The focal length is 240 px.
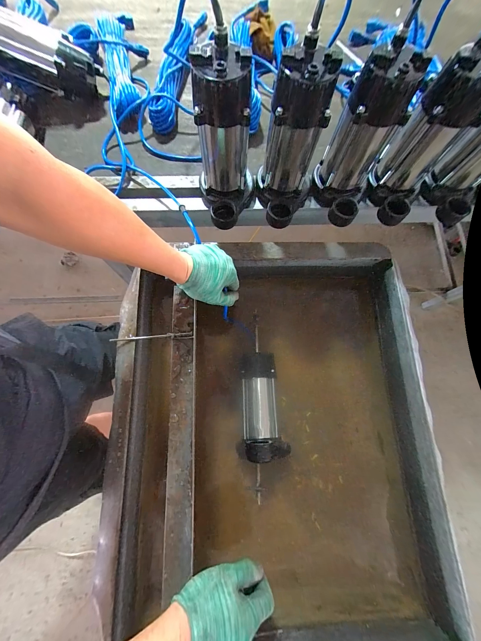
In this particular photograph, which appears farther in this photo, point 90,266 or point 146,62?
point 90,266

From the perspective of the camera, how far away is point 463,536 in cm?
112.6

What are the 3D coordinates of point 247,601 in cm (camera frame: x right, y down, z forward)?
(1.0, 37.2, 31.8)

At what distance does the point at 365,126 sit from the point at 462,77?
132mm

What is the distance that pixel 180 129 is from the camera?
622mm

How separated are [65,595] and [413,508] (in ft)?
4.659

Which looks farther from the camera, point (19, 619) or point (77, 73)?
point (19, 619)

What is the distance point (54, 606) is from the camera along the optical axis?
995mm

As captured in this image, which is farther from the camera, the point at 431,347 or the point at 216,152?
the point at 431,347

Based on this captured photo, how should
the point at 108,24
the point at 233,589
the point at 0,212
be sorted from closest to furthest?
the point at 0,212
the point at 233,589
the point at 108,24

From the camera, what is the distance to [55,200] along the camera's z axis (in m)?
0.218

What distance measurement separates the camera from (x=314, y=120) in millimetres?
385

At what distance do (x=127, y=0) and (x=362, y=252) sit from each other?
44.14 inches

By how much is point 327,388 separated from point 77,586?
53.95 inches

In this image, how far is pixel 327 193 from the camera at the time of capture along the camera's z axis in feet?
1.771

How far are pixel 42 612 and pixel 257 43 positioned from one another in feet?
7.158

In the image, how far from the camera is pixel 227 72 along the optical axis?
342mm

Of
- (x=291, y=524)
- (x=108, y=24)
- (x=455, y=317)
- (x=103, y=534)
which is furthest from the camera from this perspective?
(x=455, y=317)

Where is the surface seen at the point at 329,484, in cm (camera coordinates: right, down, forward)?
(21.4, 39.4, 57.8)

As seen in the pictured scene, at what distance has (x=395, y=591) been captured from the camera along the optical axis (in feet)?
1.608

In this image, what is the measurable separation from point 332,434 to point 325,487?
120mm

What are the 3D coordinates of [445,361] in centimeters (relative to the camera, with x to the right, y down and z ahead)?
(114.8, 22.7, 134.0)

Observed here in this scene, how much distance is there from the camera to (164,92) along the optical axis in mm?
571
